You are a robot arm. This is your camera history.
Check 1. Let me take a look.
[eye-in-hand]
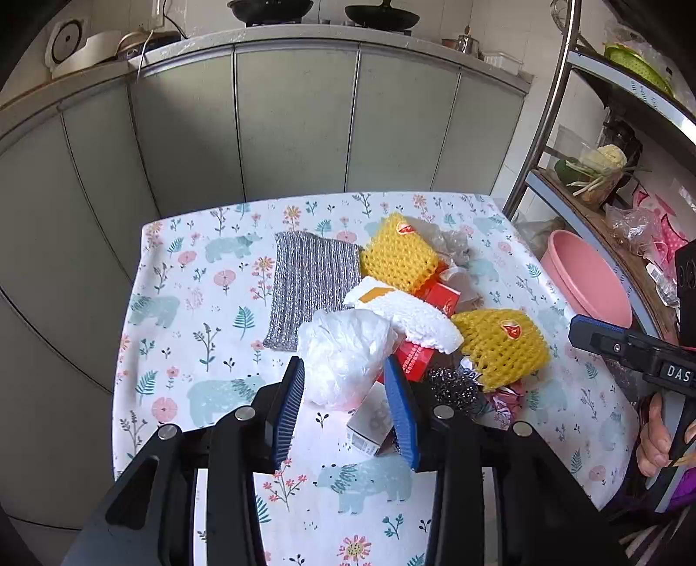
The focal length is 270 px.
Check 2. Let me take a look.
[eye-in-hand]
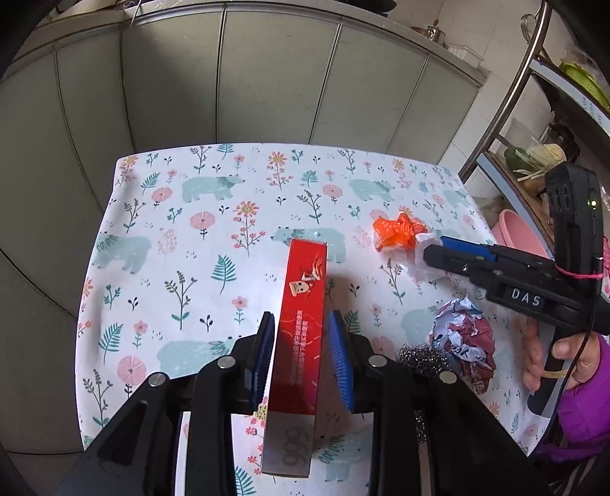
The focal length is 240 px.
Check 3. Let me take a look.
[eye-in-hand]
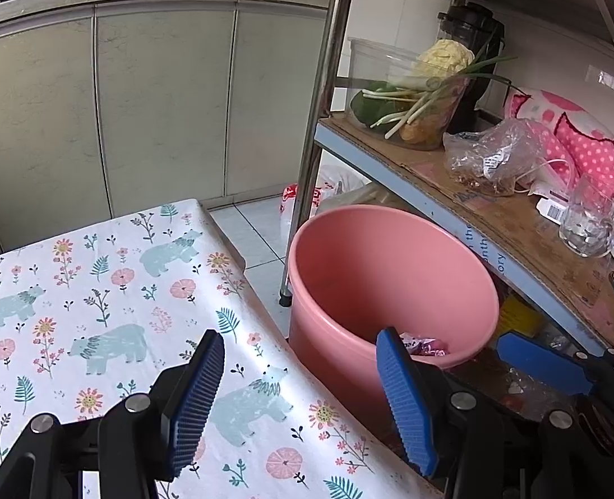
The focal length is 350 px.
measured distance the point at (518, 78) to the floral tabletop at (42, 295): 88.6 centimeters
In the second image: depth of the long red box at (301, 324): 11.8 centimeters
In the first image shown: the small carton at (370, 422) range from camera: 13.8 centimeters
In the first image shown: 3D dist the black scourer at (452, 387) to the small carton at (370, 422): 6.1 centimeters
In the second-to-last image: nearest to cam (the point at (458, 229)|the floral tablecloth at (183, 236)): the floral tablecloth at (183, 236)
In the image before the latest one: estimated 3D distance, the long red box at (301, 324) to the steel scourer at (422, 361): 8.3 centimeters
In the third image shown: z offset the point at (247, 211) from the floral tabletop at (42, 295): 98.8 centimeters
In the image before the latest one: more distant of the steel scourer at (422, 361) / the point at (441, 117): the point at (441, 117)
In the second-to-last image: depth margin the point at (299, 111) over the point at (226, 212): 59.4 centimeters
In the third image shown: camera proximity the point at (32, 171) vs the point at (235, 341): the point at (235, 341)
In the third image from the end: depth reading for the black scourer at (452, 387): 15.9 centimeters
